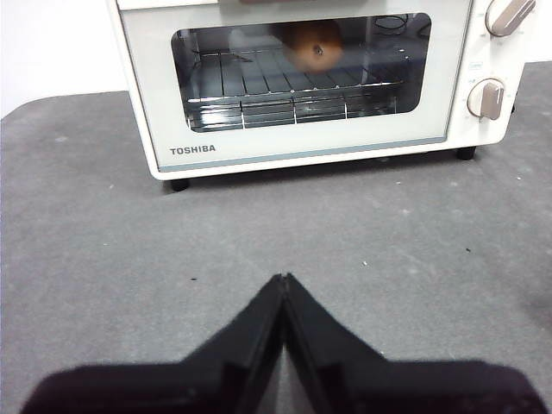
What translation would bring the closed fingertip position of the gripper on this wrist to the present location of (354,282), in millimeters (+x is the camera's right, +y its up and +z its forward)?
(51, -25, 163)

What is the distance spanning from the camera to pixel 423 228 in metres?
0.34

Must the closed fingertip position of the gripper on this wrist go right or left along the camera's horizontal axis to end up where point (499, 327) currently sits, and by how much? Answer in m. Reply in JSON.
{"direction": "right", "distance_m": 0.136}

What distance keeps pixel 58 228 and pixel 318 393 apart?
358mm

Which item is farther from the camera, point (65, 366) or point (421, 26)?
point (421, 26)

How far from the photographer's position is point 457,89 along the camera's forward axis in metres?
0.37

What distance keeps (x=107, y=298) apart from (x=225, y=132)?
17.4 cm

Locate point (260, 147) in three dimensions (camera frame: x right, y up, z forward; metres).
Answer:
(-0.022, 0.059, 0.377)

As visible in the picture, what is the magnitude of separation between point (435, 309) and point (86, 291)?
24.9 cm

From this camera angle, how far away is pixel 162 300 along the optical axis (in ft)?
0.92

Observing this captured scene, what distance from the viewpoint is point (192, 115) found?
13.94 inches

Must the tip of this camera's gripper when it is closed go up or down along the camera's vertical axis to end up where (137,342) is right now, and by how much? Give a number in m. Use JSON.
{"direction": "down", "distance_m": 0.057}

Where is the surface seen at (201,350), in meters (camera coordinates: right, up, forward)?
(-0.017, -0.030, 0.084)

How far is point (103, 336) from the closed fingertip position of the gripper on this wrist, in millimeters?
186

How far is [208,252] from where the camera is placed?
1.060 feet

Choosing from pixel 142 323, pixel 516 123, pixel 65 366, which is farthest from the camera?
pixel 516 123

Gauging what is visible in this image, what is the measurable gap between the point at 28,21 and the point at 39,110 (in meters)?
0.15

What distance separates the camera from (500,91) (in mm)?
356

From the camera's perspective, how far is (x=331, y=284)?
286 mm

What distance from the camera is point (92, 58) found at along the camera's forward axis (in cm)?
69.0

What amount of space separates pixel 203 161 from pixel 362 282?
191mm

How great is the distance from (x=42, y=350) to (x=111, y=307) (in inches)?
1.85

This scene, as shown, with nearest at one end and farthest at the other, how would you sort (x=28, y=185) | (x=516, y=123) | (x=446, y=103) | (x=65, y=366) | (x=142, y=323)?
(x=65, y=366) → (x=142, y=323) → (x=446, y=103) → (x=28, y=185) → (x=516, y=123)

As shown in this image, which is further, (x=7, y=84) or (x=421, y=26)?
(x=7, y=84)

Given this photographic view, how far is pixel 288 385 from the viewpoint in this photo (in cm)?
22.3

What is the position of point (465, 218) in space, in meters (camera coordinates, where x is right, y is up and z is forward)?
(0.160, -0.010, 0.345)
